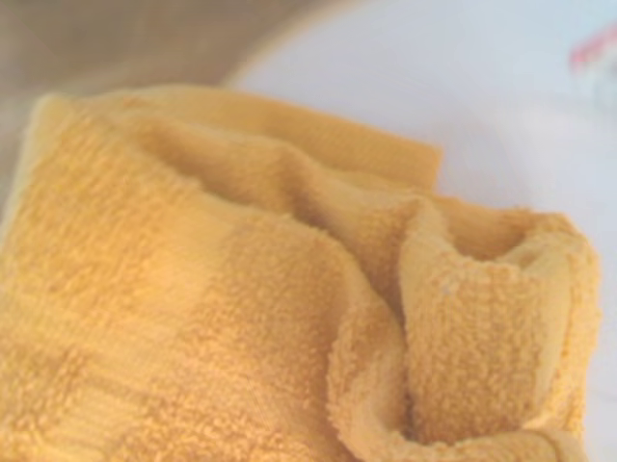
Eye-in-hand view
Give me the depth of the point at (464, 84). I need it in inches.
7.5
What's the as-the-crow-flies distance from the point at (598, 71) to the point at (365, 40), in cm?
7.6
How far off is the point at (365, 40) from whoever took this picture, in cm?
19.7
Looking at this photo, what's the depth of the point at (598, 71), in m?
0.188
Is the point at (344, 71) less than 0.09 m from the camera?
No.
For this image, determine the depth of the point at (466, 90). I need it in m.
0.190
